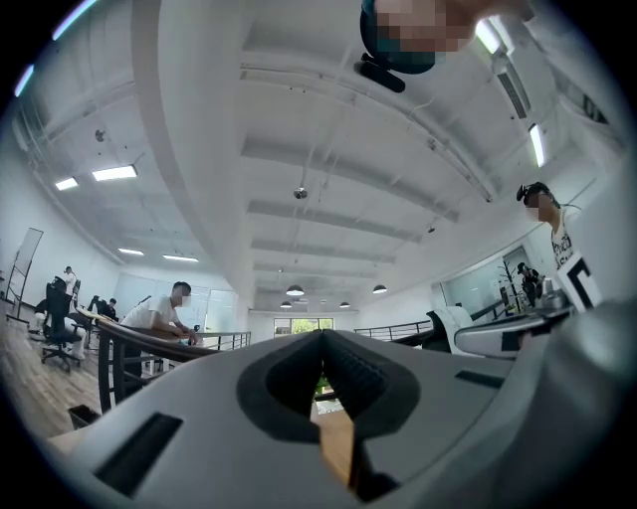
- the spot at pixel (377, 212) vs the spot at pixel (359, 129) farther: spot at pixel (377, 212)
- range to the spot at pixel (181, 250) (m): 4.05
- camera depth of the spot at pixel (456, 248) (m): 3.69
- more distant: the spot at pixel (454, 301) or the spot at pixel (408, 212): spot at pixel (454, 301)
- camera depth of the spot at pixel (406, 234) (m): 4.49
- dist the spot at pixel (454, 301) to the spot at pixel (377, 212) (m): 4.92
